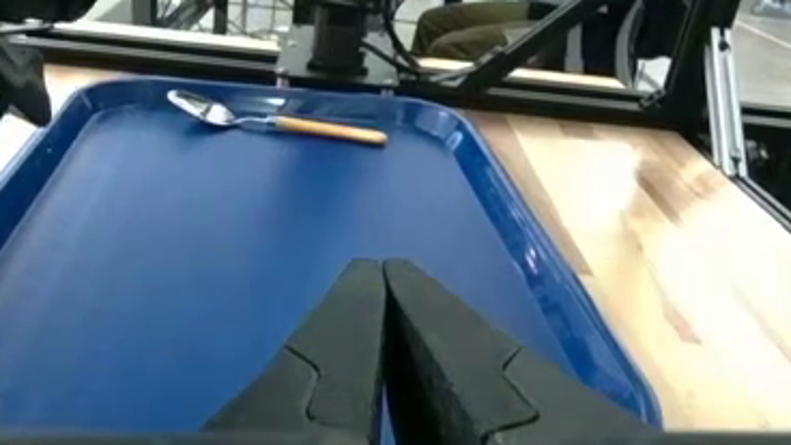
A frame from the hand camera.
the tray located at (278, 274) distance to camera:
40.9 centimetres
the tray located at (278, 274) horizontal offset from tool tip:
Left by 3.7 centimetres
